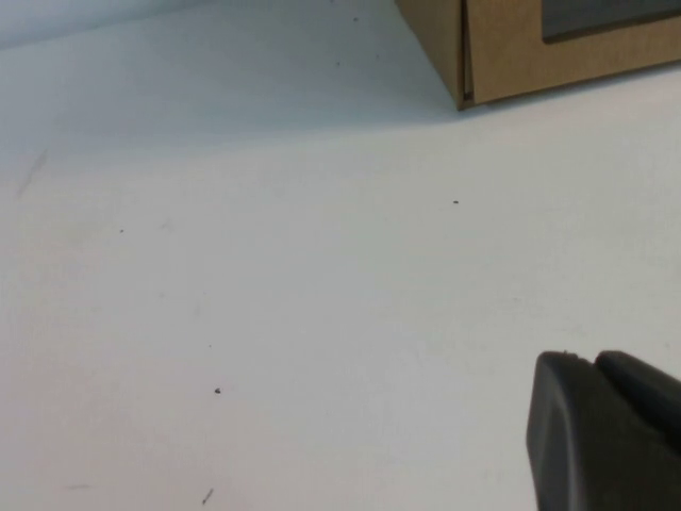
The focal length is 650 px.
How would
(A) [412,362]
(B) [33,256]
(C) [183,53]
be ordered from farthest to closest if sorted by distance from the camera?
(C) [183,53]
(B) [33,256]
(A) [412,362]

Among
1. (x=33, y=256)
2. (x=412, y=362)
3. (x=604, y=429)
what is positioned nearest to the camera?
(x=604, y=429)

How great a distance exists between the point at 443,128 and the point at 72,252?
0.249 meters

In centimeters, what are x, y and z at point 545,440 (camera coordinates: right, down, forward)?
(3.3, 2.9, 10.6)

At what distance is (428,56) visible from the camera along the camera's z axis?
505mm

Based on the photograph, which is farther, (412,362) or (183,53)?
(183,53)

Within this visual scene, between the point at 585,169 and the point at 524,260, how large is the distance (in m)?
0.083

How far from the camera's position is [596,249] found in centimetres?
32.1

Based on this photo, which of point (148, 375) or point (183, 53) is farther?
point (183, 53)

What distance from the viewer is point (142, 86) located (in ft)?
1.882

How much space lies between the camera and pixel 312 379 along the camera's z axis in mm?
293

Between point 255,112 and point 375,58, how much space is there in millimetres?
111

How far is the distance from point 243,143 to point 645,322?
295 millimetres

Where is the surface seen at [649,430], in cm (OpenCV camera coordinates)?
(4.2, 2.3, 8.9)

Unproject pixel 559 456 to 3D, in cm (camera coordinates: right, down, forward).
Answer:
(3.3, 2.9, 9.8)

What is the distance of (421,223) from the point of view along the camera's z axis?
0.361 m

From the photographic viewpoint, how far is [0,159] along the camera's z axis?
519mm

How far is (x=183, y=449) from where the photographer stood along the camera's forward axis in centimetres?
27.8

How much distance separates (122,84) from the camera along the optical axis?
0.586 m

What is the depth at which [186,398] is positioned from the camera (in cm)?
29.9

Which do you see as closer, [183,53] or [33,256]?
[33,256]

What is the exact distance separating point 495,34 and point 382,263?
0.554 ft

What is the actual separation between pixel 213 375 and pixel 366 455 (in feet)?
0.288
